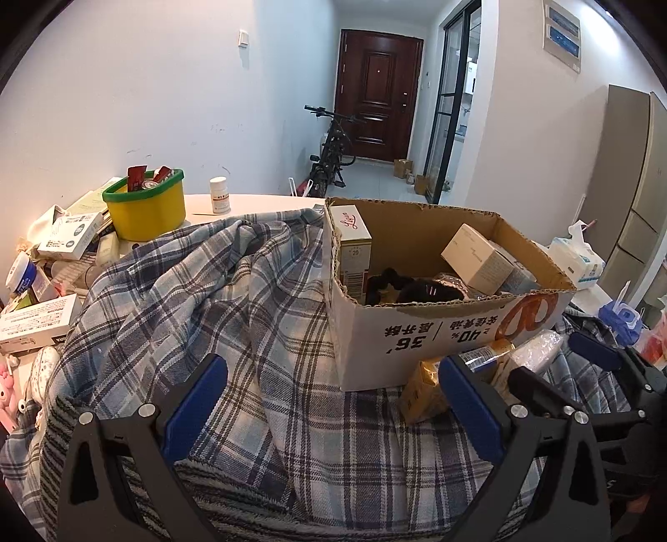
How far does pixel x=119, y=213 lie from the point of view of this shot? Reply in plain English. Answer: Its depth is about 0.28 meters.
What's the camera depth reading for pixel x=220, y=451? Reply in plain English. Answer: I'd say 0.13 meters.
Is pixel x=388, y=156 at less than 2 meters from the camera? Answer: No
Is pixel x=333, y=89 at a shallower depth than pixel x=351, y=369? Answer: No
What's the z-distance of pixel x=369, y=81 from the camera? Reply in plain English. Answer: Estimated at 2.93 meters.
Depth estimate for pixel x=381, y=67, please. Reply in plain English. Answer: I'd estimate 2.75 meters.
